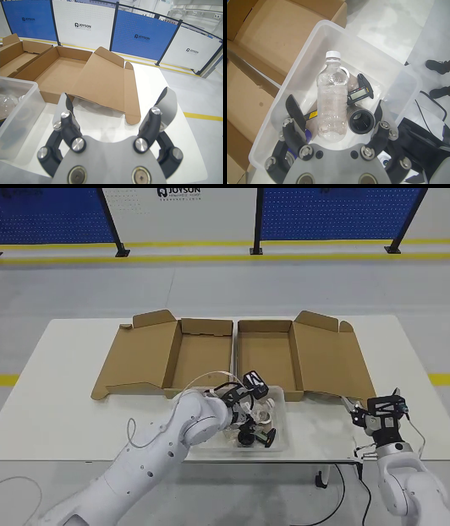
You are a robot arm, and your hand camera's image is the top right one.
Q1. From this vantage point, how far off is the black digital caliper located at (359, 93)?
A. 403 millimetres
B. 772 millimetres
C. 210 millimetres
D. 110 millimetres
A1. C

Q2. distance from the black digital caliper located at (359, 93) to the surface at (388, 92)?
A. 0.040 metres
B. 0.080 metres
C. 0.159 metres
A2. B

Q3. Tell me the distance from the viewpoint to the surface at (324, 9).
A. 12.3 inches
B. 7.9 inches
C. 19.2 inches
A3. B

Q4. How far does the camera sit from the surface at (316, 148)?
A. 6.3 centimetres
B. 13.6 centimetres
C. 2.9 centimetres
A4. A

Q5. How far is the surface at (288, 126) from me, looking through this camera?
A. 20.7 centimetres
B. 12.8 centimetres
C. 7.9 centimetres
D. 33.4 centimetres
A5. C

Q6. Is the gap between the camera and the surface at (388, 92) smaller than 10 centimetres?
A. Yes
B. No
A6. B

